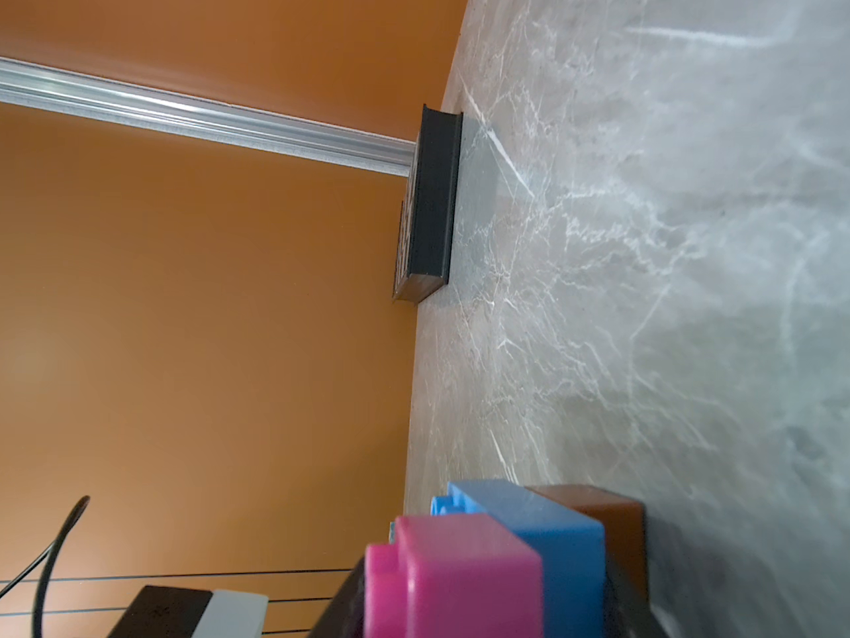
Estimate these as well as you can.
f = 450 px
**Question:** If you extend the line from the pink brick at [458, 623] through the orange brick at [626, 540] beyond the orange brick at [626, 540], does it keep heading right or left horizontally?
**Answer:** right

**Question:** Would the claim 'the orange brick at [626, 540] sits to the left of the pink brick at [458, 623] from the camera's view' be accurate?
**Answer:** no

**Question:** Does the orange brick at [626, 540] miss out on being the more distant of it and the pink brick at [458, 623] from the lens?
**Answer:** no

